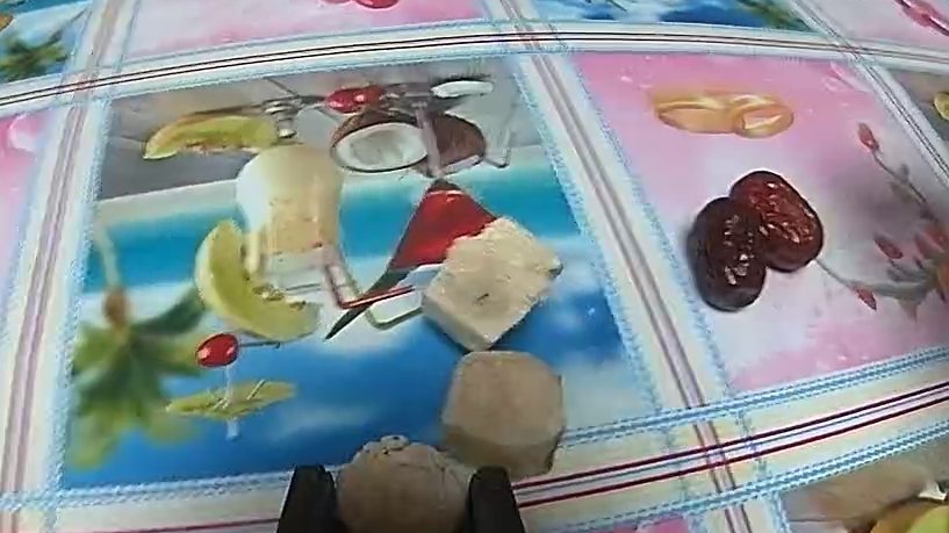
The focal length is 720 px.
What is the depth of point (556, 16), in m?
0.232
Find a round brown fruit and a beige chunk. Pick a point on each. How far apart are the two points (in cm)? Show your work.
Round brown fruit: pixel (792, 225), depth ~ 15.5 cm
Beige chunk: pixel (502, 415), depth ~ 12.6 cm
Gap in the image plane ~ 8.6 cm
Depth gap = 15.5 - 12.6 = 2.9 cm
Total distance = sqrt(gap in the image plane**2 + depth gap**2) = sqrt(8.6**2 + 2.9**2) = 9.1 cm
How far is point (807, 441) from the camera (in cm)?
13.6
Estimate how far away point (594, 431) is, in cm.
13.8
